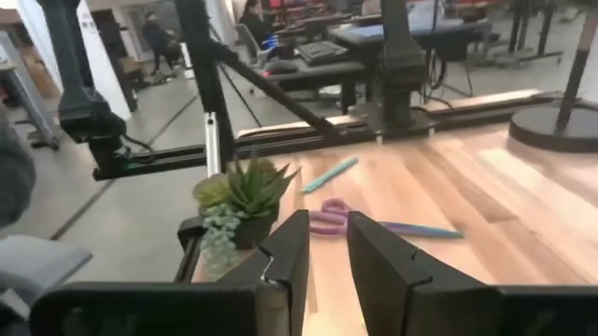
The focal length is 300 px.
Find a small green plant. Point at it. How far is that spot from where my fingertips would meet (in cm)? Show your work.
Where the fingertips would meet: pixel (329, 221), depth ≈ 10.9 cm
Small green plant: pixel (258, 183), depth ≈ 34.7 cm
Forward = object depth - fingertip depth = 34.7 - 10.9 = 23.8 cm
Right of the fingertips ≈ -5.8 cm
Down from the fingertips ≈ -0.3 cm
Total distance = √(forward² + right² + down²) = √(23.8² + (-5.8)² + (-0.3)²) = 24.5 cm
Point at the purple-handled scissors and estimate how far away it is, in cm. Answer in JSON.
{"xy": [333, 214], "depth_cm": 41.0}
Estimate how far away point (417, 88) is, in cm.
58.1
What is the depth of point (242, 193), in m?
0.345
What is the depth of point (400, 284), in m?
0.063
